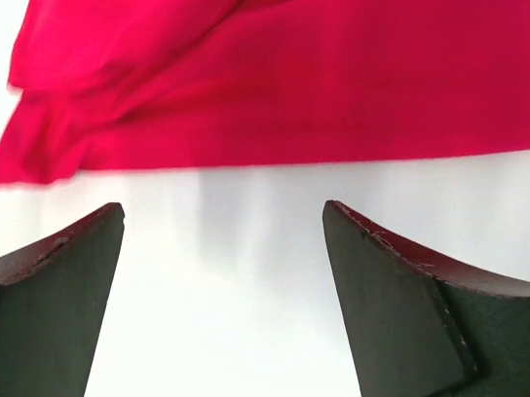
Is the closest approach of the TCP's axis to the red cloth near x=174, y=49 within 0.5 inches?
no

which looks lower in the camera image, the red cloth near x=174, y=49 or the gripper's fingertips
the gripper's fingertips

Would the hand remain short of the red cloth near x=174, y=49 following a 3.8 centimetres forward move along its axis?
yes

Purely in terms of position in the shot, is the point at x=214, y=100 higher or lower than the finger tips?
higher

